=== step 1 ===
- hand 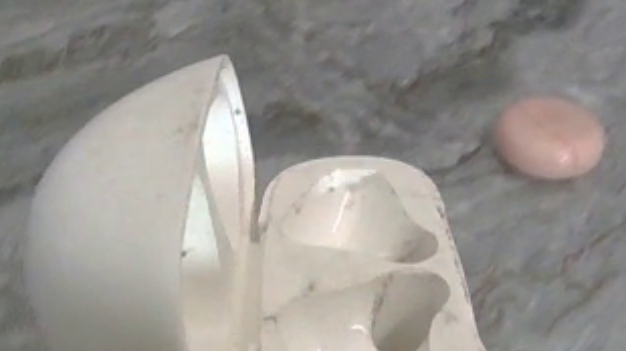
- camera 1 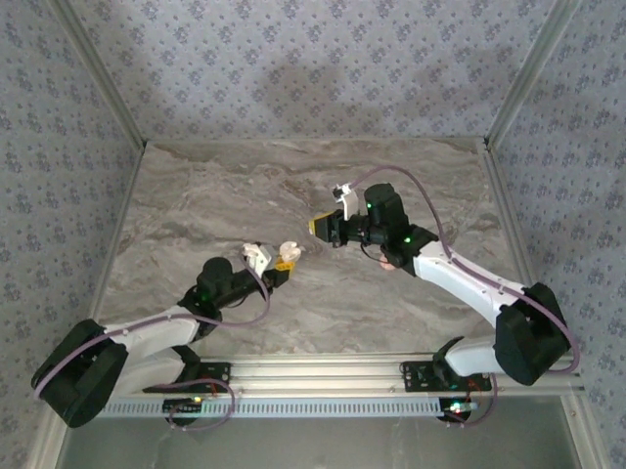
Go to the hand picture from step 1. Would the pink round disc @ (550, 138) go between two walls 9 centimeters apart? Yes.
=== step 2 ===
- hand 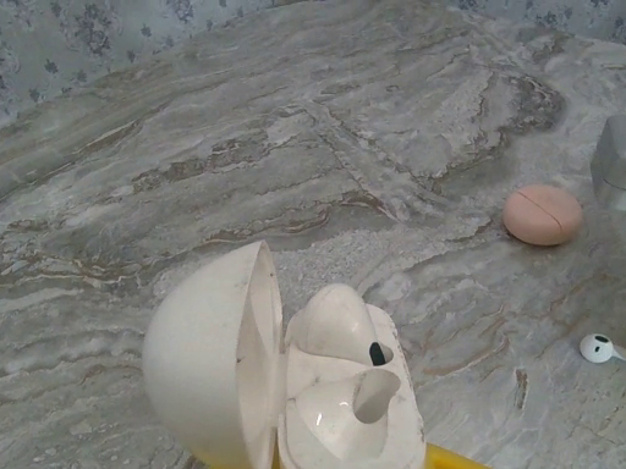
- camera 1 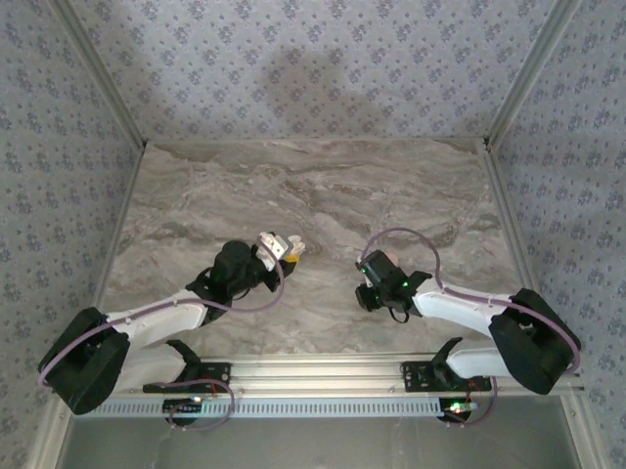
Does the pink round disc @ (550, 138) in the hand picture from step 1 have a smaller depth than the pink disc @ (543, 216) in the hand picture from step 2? No.
